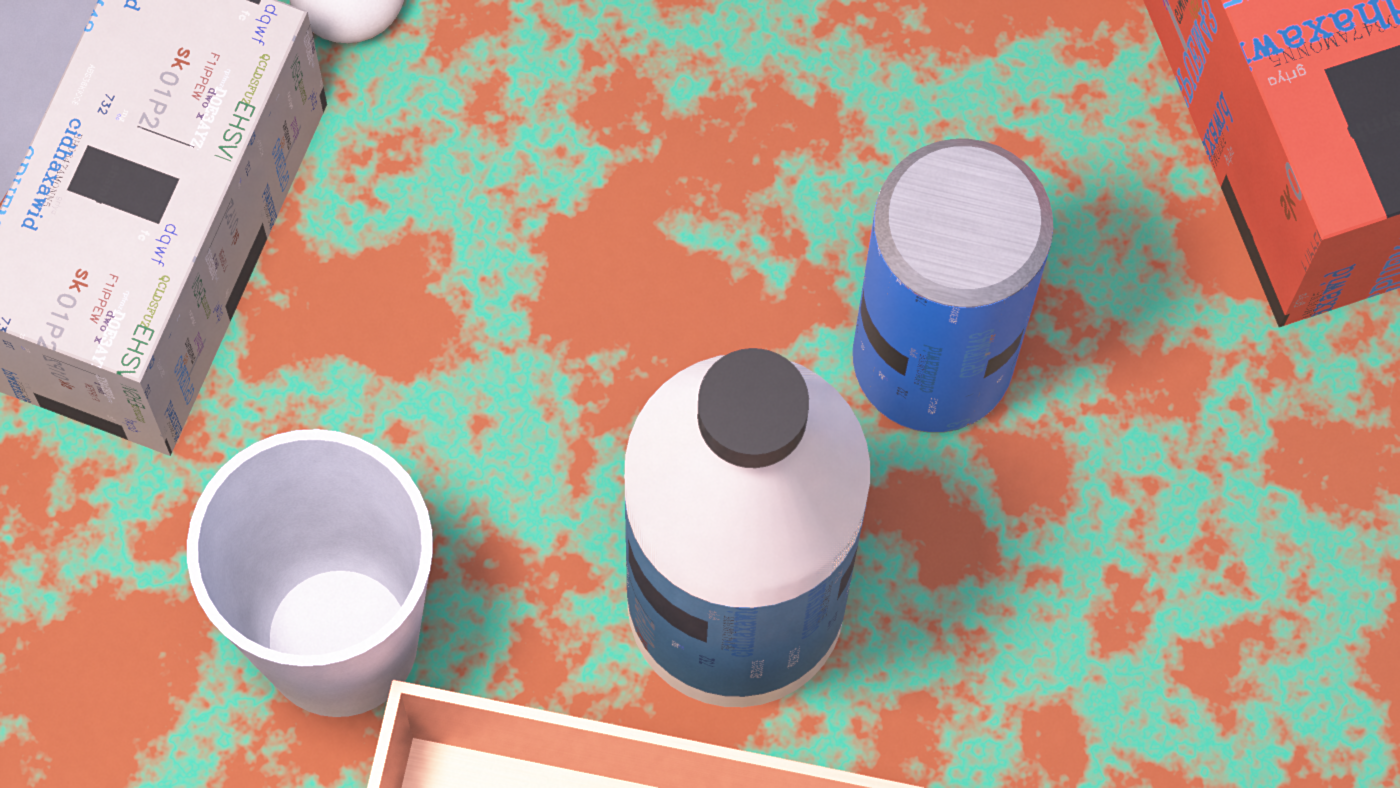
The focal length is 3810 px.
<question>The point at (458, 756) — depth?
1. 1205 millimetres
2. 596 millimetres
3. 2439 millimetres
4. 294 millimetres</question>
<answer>1</answer>
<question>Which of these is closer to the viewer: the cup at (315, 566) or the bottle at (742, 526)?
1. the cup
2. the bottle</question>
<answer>2</answer>
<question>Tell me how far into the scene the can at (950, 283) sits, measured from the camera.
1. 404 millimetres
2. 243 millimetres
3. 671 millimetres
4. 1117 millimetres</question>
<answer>4</answer>
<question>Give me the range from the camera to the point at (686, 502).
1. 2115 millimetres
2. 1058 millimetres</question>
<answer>2</answer>
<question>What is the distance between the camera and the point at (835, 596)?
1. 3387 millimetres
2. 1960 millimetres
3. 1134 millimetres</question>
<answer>3</answer>
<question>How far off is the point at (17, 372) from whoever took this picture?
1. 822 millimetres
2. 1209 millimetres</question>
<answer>2</answer>
